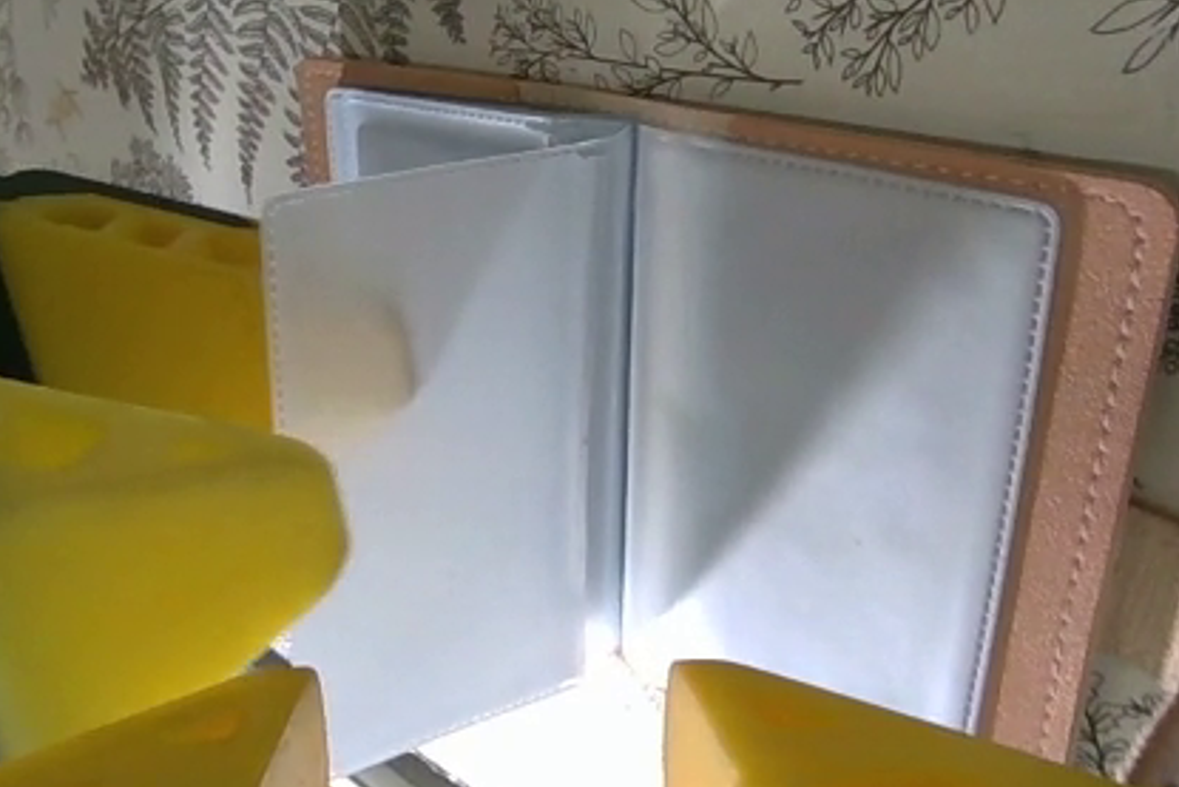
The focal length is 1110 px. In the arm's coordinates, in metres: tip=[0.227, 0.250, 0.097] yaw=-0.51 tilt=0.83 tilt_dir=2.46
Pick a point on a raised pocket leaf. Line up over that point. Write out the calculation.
Raised pocket leaf: at (447, 438)
Spot straight below the gripper: (922, 440)
Error right in the picture ≈ -0.055 m
Error up in the picture ≈ -0.007 m
Picture right, in the arm's axes = (cos(yaw), sin(yaw)) = (cos(-0.51), sin(-0.51)) = (0.873, -0.488)
Picture up, in the arm's axes = (-sin(yaw), cos(yaw)) = (0.488, 0.873)
Move = error right × picture right + error up × picture up = -0.055 × (0.873, -0.488) + (-0.007) × (0.488, 0.873) = (-0.051, 0.021) m
New position = tip + move = (0.227, 0.250) + (-0.051, 0.021) = (0.176, 0.271) m
Distance to move = √((-0.051)² + 0.021²) = 0.055 m
Lined up before moving (within 0.02 m)? 0.055 ≥ 0.02, so no
